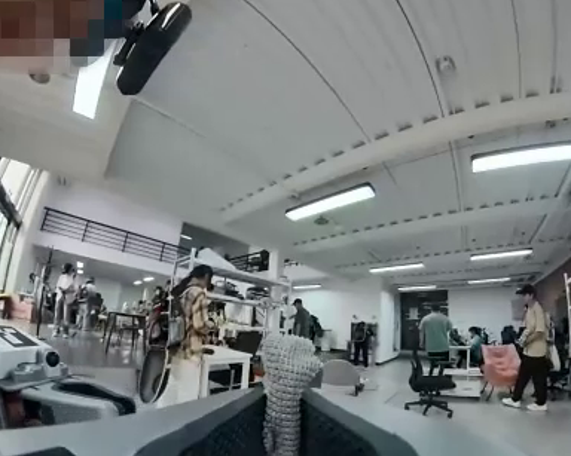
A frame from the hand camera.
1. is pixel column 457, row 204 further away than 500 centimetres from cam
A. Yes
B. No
B.
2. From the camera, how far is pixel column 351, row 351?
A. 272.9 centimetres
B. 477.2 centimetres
B.
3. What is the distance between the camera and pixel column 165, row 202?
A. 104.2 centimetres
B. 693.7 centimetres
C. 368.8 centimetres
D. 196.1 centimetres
C.
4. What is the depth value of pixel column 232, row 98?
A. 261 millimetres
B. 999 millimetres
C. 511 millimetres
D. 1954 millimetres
D.
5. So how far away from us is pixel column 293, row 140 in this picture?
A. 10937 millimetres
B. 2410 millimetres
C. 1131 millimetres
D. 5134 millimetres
B.
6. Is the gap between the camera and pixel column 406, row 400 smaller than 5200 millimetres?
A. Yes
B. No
A.
